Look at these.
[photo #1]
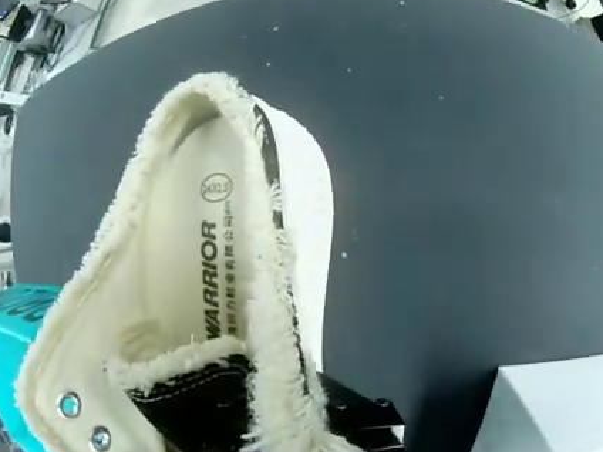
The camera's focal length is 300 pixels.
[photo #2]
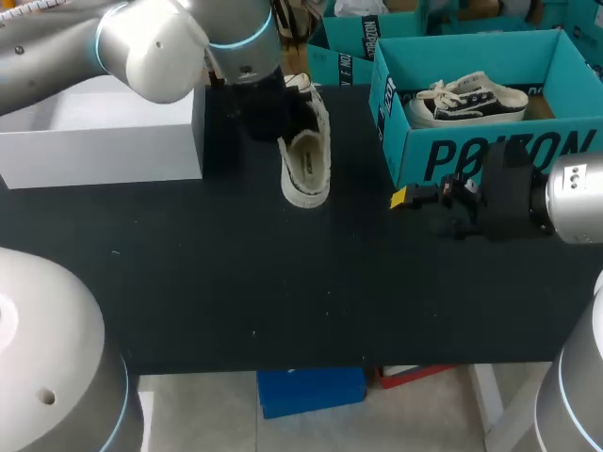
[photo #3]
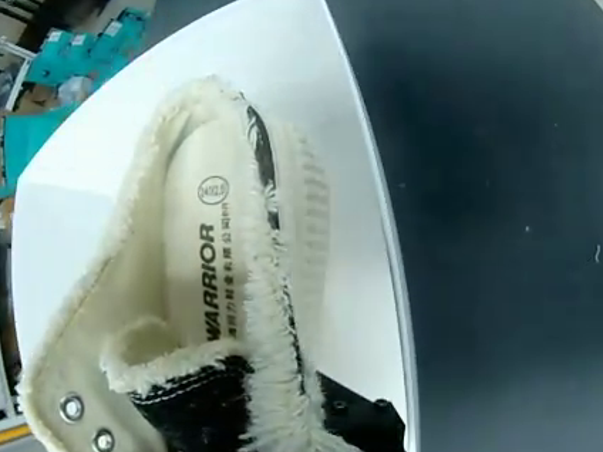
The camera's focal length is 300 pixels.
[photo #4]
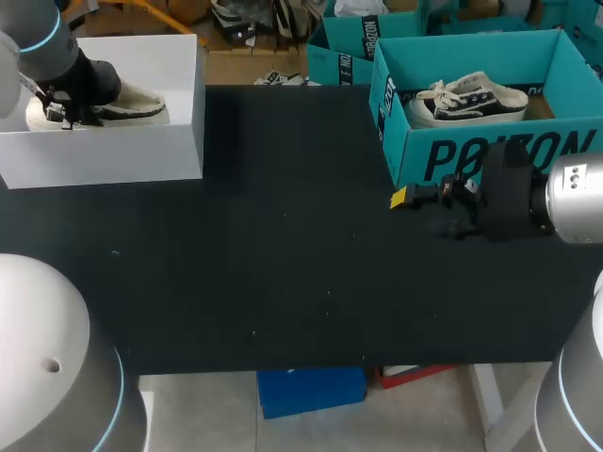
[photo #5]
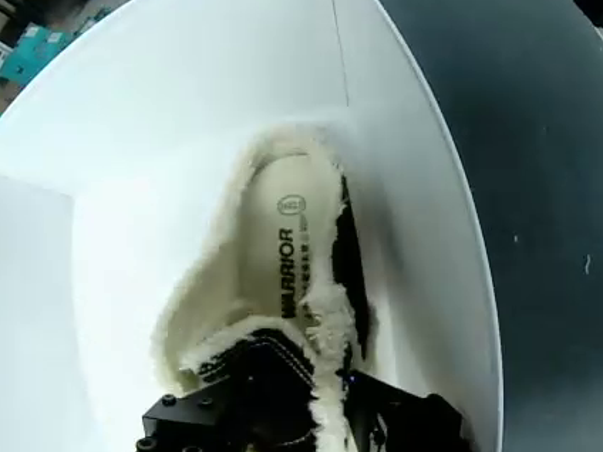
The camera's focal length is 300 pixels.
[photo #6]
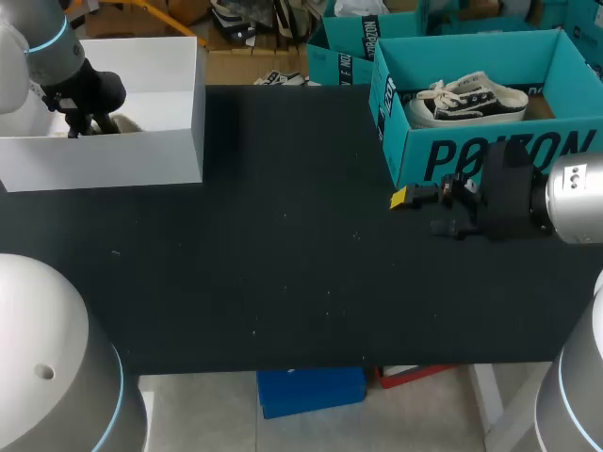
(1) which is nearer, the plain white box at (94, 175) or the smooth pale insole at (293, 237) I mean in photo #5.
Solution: smooth pale insole
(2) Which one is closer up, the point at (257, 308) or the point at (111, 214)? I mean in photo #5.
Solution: point at (257, 308)
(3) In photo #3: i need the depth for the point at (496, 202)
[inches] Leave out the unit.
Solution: 7.4
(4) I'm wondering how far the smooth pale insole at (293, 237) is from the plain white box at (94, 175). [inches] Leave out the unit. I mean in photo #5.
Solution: 8.1
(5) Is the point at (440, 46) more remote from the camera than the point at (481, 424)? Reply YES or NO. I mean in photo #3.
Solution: YES
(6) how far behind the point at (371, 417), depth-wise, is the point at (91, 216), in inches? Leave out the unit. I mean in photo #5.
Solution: 6.5
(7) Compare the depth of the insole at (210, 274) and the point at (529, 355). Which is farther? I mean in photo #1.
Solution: point at (529, 355)
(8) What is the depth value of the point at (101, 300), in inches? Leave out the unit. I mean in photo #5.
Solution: 8.7
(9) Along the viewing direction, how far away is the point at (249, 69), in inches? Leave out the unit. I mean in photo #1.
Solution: 10.1
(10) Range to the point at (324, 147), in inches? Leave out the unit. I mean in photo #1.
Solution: 9.8
